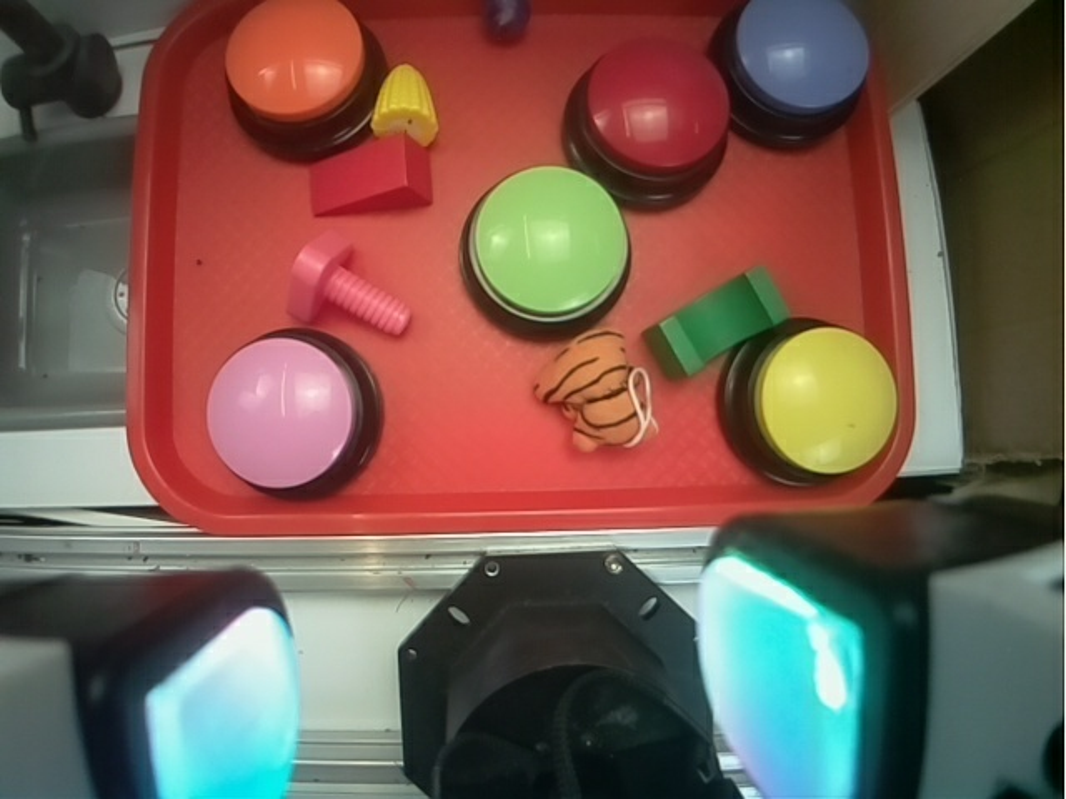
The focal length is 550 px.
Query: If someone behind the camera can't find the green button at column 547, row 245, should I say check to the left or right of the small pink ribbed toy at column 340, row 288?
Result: right
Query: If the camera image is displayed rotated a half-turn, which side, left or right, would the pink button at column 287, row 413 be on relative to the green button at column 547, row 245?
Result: right
